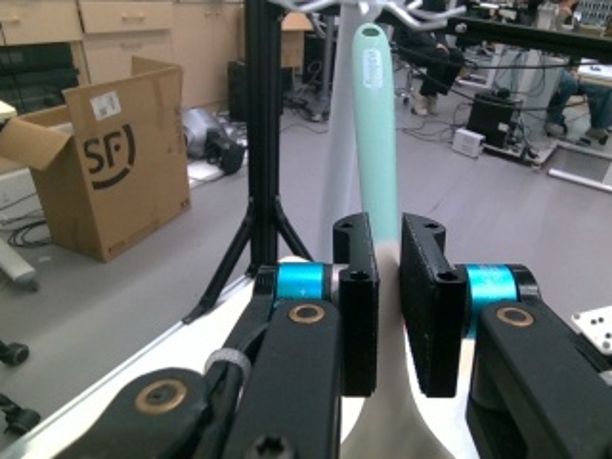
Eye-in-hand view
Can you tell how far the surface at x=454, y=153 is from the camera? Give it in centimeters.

About 318.0 centimeters from the camera.

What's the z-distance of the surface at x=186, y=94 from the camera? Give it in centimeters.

About 299.7 centimeters from the camera.

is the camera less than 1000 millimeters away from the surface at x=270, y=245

No.

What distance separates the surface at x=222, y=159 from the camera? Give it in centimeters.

Looks like 243.1 centimeters.

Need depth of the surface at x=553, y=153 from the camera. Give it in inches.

Estimated at 130.7 inches.

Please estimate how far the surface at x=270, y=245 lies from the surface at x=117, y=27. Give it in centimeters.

They're about 174.6 centimeters apart.

